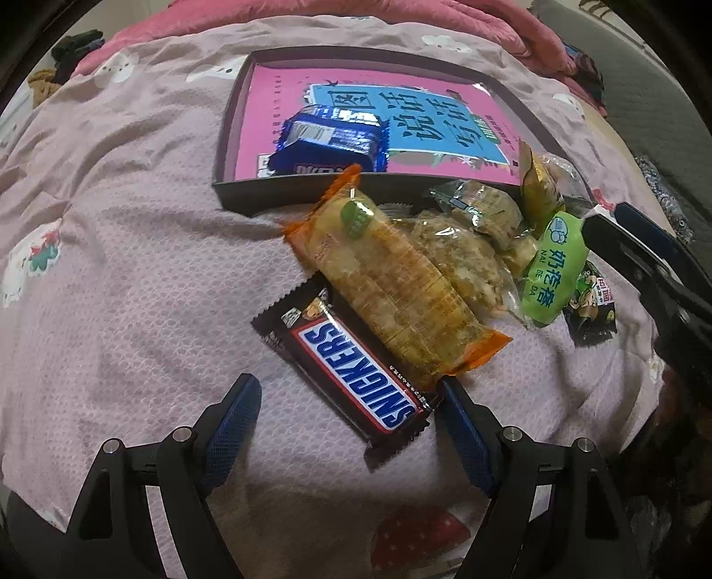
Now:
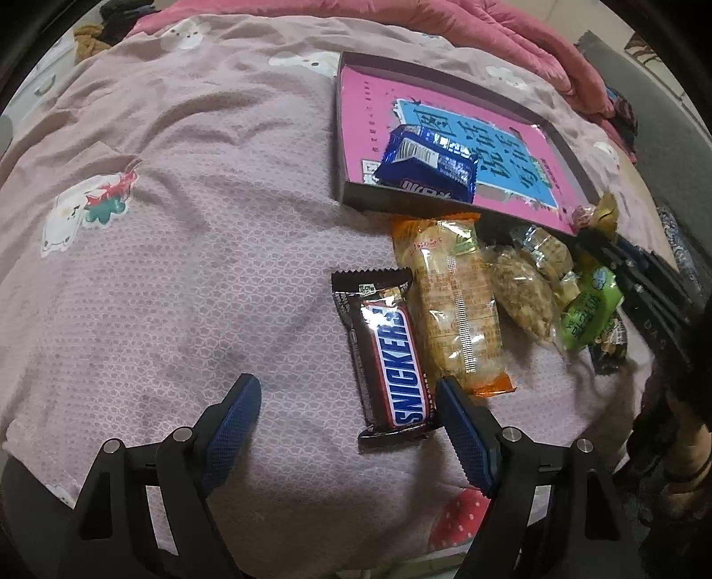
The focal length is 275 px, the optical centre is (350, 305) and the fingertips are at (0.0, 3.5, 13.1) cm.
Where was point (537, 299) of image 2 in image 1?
[476, 258]
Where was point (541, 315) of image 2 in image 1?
[485, 277]
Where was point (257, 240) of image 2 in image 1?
[148, 261]
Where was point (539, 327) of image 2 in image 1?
[485, 293]
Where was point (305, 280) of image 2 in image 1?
[186, 294]
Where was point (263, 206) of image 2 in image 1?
[151, 227]
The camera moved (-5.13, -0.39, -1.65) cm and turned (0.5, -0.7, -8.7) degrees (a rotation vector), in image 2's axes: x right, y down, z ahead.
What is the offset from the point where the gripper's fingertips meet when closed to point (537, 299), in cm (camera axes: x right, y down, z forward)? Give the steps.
Match in image 1: (476, 258)
Lens distortion: too large to triangulate
Depth ≈ 13.2 cm
Right of the camera ≈ 10.8 cm
Down from the camera ≈ -0.3 cm
From the fingertips = (right, down, depth) − fingertips = (10.8, -0.3, 13.2) − (0.0, 3.5, 13.1) = (10.8, -3.8, 0.1) cm
Would closing now pinch that exact spot? no
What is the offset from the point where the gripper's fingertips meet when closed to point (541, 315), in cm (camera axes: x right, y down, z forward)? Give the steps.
Match in image 1: (485, 277)
Lens distortion: too large to triangulate
Depth ≈ 13.2 cm
Right of the camera ≈ 11.1 cm
Down from the camera ≈ 0.6 cm
From the fingertips = (right, down, depth) − fingertips = (11.1, 0.6, 13.2) − (0.0, 3.5, 13.1) = (11.1, -2.9, 0.1) cm
Would closing now pinch that exact spot? no
